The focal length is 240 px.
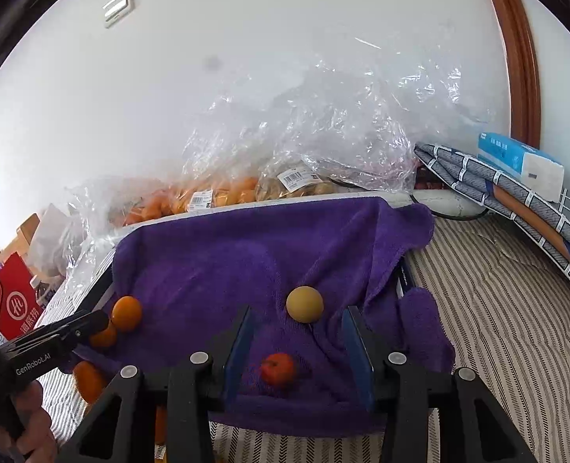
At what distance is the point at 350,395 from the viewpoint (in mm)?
111

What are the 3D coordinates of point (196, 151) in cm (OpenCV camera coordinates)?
(-15.8, -14.5, 39.7)

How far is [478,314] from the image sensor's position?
136 millimetres

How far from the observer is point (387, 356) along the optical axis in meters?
0.071

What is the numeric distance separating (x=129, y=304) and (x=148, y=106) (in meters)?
0.396

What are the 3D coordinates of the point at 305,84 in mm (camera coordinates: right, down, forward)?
(29, -229, 324)

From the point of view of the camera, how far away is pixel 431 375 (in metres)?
0.061

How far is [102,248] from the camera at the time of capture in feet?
1.049

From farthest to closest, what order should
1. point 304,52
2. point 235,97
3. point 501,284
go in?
1. point 235,97
2. point 304,52
3. point 501,284

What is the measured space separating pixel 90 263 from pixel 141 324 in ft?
0.705

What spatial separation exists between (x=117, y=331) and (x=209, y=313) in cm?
10.2

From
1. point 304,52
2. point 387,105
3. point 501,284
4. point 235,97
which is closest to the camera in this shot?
point 501,284

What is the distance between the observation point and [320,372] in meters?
0.128

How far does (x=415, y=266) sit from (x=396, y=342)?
0.305 ft

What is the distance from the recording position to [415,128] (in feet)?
0.714

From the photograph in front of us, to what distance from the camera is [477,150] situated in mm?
305

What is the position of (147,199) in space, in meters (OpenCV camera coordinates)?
(-0.271, -0.067, 0.419)

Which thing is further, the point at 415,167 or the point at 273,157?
the point at 273,157

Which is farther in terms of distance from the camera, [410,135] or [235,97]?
[235,97]

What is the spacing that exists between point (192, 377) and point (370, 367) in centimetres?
5.9

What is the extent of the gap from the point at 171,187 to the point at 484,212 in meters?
0.510

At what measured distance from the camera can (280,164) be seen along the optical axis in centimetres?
32.8

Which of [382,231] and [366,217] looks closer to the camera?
[382,231]
